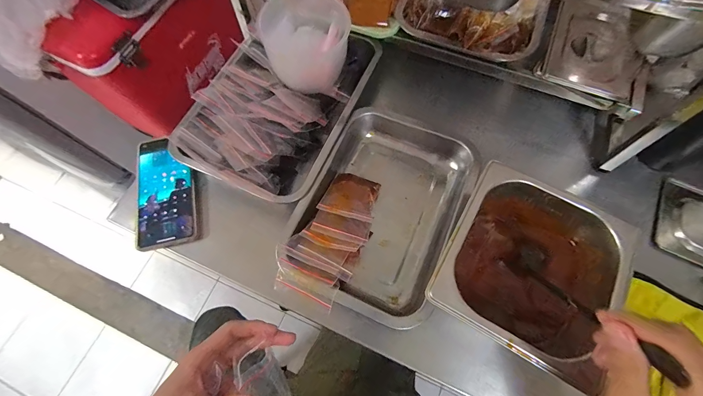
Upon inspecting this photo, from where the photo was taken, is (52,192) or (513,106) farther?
(52,192)

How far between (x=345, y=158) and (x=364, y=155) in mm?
30

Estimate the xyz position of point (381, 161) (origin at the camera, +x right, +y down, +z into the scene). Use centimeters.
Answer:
(4.4, -5.3, 45.7)

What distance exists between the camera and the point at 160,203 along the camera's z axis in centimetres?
42.4

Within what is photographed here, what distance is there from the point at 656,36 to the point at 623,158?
0.493 ft

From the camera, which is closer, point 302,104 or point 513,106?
point 302,104

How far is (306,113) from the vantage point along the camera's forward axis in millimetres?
439

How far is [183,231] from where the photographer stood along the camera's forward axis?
0.412 m

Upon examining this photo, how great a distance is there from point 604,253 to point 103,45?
0.779m

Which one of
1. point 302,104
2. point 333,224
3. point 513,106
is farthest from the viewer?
point 513,106

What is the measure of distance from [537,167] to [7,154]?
6.441 feet

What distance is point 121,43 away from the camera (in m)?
0.546

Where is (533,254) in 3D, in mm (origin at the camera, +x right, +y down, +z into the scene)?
(210, 65, 361)

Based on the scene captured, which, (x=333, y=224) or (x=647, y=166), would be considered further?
(x=647, y=166)

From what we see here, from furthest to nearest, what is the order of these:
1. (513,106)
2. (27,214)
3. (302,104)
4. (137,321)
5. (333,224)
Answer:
(27,214) > (137,321) > (513,106) > (302,104) > (333,224)

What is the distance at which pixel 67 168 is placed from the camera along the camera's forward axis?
1379 millimetres

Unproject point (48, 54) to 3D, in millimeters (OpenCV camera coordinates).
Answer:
(-512, -243, 530)

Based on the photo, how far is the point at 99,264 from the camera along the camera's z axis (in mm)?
1483

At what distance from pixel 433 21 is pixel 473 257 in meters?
0.331

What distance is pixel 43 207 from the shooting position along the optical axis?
4.552 feet

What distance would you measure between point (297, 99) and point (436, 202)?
0.804ft

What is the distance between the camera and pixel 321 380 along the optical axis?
0.489 meters

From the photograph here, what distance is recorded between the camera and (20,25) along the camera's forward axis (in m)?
0.514
